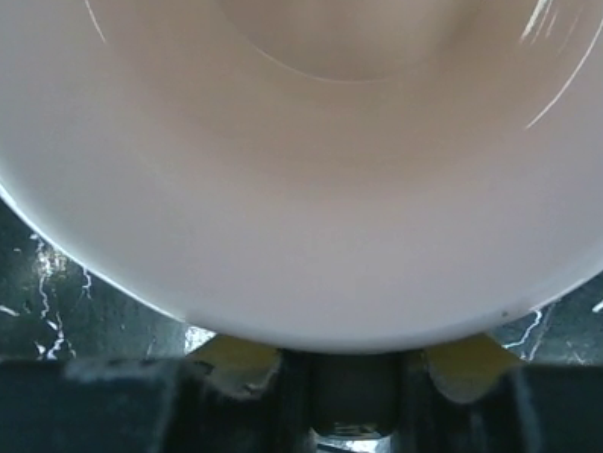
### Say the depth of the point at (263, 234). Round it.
roughly 4 in

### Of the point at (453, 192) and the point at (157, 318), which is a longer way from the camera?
the point at (157, 318)

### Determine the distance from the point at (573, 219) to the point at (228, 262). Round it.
roughly 2 in

